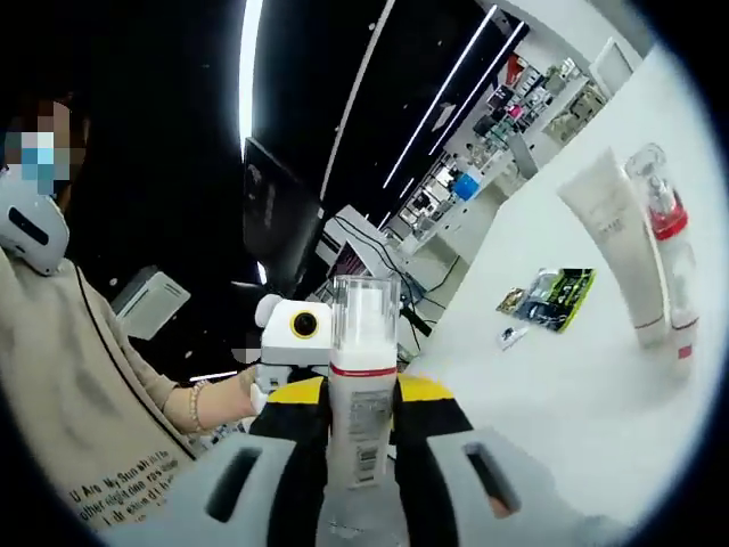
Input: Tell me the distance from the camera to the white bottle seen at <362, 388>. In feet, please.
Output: 0.3 ft
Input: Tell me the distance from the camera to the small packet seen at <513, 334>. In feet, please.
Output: 1.1 ft
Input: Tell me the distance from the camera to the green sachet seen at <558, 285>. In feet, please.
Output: 1.0 ft
